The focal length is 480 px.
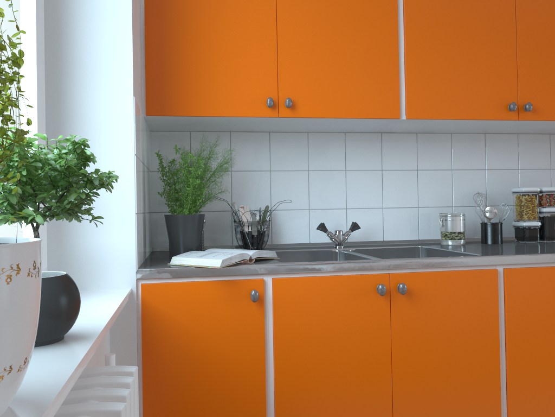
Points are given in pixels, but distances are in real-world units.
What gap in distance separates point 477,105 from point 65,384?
76.8 inches

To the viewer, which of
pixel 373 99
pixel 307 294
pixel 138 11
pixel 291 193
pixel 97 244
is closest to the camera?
pixel 97 244

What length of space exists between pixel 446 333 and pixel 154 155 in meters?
1.42

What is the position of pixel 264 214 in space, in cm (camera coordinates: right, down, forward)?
(1, 5, 220)

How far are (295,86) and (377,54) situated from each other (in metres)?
0.38

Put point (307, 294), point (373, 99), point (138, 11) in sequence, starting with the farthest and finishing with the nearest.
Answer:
point (373, 99) > point (138, 11) > point (307, 294)

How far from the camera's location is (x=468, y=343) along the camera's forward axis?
5.59 ft

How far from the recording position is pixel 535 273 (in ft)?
5.74

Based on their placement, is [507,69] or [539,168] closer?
[507,69]

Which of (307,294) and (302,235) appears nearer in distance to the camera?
(307,294)

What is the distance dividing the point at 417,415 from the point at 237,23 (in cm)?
160

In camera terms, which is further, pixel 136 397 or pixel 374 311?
pixel 374 311

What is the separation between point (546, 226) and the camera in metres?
2.28

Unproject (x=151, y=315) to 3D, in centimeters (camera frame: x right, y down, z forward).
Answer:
(-36, 36, 153)

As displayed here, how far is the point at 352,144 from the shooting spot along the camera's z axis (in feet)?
7.70

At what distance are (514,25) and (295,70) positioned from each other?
1006 mm

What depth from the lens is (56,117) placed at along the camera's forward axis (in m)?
1.49

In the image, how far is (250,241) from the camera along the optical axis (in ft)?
6.99

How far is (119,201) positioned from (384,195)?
1.35 m

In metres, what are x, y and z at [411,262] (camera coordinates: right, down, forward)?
(0.52, 0.21, 1.67)

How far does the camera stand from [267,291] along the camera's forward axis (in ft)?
5.26

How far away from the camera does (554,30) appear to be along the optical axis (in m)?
2.13

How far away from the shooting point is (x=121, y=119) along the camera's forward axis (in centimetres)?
152
